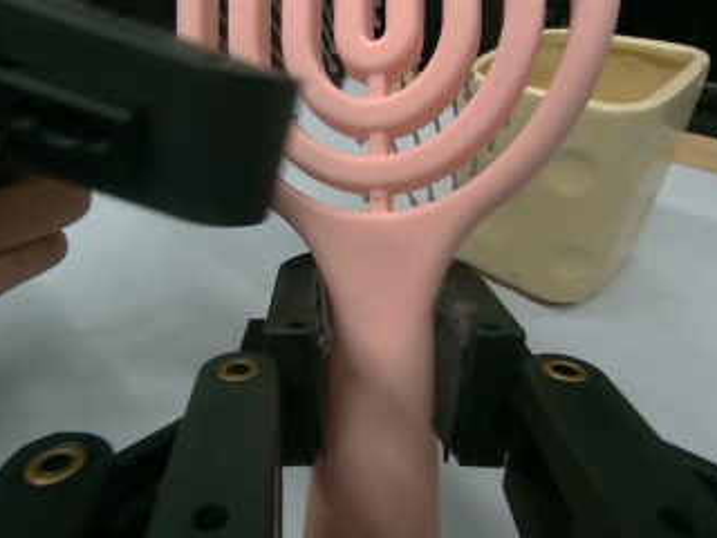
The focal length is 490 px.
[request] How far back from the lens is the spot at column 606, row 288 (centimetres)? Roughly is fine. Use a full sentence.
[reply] The estimated depth of the spot at column 606, row 288 from the camera is 27 centimeters.
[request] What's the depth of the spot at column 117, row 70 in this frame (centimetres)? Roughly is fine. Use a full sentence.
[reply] From the lens, the spot at column 117, row 70 is about 8 centimeters away.
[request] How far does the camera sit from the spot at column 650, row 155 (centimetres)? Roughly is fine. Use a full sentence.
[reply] The spot at column 650, row 155 lies at roughly 21 centimeters from the camera.
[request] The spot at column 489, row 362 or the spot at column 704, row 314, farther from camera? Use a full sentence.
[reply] In this photo, of the spot at column 489, row 362 and the spot at column 704, row 314, the more distant one is the spot at column 704, row 314.
